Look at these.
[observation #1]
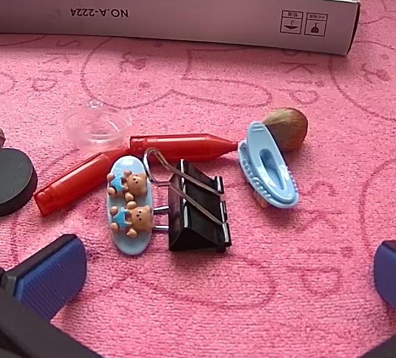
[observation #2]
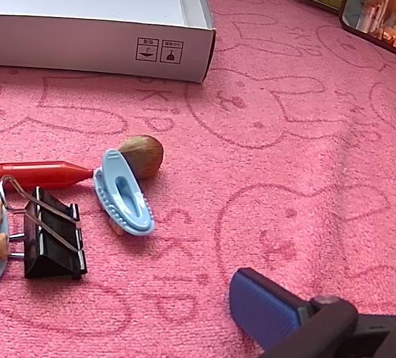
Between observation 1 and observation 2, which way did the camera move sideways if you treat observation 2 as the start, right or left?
Left.
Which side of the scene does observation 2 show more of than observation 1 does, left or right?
Right.
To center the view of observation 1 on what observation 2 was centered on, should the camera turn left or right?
Right.
